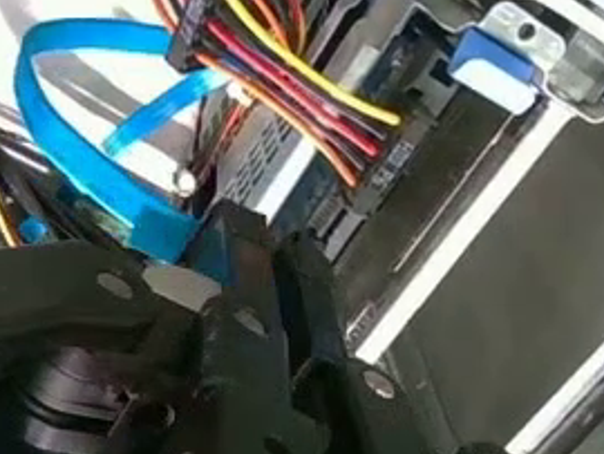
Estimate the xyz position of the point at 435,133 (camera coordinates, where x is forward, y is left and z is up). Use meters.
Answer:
(0.191, -0.027, 0.019)

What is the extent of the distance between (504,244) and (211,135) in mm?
105

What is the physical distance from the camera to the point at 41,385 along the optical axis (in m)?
0.106

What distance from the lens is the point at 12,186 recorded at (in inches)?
10.95

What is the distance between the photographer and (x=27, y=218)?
0.295 meters

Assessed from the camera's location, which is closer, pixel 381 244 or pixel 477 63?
pixel 477 63

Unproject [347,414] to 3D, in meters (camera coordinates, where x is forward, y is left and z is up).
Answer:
(0.124, -0.006, -0.026)

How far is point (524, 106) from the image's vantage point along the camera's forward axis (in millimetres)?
180

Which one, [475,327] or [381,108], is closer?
[381,108]

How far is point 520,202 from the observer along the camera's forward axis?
30.9 cm

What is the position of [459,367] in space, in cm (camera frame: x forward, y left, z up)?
(29.3, -5.1, -4.6)

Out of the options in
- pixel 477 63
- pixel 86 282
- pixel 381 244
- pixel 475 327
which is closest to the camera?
pixel 86 282

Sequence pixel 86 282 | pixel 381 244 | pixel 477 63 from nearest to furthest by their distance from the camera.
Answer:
1. pixel 86 282
2. pixel 477 63
3. pixel 381 244

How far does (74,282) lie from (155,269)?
0.017 meters

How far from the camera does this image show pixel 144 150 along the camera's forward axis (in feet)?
1.096

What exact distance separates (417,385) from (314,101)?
151 millimetres

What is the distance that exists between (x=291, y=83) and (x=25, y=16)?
0.177 m

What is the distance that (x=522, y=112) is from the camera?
0.193m

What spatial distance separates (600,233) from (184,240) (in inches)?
5.49

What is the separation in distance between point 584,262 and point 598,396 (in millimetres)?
61

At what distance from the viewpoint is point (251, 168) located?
22.7 centimetres

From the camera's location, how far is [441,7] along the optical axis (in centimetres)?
18.4

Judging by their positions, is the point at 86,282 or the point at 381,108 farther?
the point at 381,108
